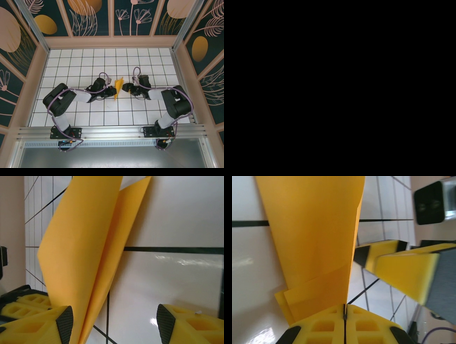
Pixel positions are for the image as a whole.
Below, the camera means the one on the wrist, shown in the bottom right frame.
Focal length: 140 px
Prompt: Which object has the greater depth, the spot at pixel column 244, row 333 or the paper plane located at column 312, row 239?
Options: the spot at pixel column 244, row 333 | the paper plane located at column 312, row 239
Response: the paper plane located at column 312, row 239

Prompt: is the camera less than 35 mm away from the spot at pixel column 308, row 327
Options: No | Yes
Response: No

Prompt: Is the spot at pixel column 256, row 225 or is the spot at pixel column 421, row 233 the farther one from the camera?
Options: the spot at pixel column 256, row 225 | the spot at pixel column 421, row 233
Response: the spot at pixel column 421, row 233

